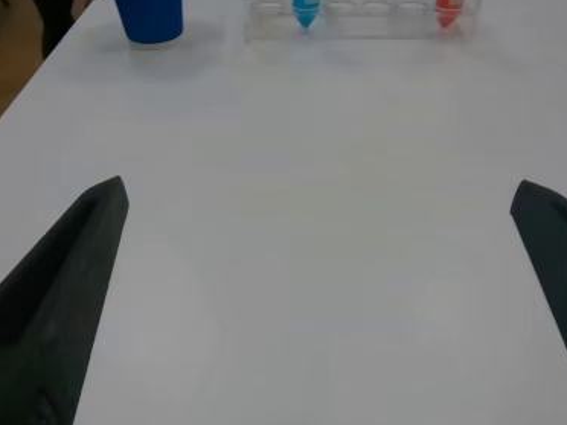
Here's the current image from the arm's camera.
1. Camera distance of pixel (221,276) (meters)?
Around 0.287 m
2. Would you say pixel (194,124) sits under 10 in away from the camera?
No
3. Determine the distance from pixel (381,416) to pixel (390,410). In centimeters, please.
Around 0.6 cm
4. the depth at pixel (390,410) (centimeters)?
Around 22.9 cm
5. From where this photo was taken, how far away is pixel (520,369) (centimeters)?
Around 24.3 cm
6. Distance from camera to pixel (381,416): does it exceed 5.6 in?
Yes
